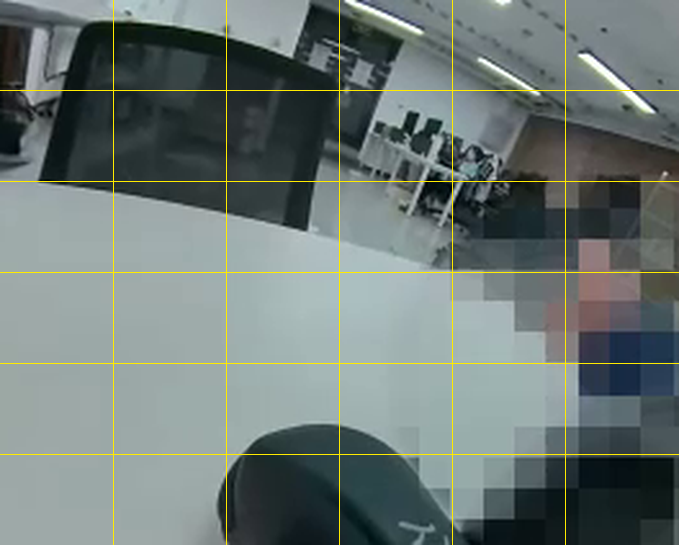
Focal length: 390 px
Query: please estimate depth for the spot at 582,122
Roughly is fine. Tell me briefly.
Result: Looks like 524 centimetres.
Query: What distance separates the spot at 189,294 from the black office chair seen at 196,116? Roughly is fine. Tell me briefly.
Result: roughly 53 centimetres
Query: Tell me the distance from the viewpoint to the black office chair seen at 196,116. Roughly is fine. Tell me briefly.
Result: Looks like 71 centimetres.
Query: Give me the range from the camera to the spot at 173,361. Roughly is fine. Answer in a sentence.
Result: It's roughly 23 centimetres from the lens.
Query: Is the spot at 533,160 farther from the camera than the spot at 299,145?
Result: yep
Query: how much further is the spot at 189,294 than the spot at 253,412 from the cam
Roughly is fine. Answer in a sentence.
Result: That's about 9 centimetres.
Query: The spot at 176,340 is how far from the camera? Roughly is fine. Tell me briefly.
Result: Somewhere near 24 centimetres.
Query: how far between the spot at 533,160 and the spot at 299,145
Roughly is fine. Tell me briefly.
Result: Roughly 590 centimetres.
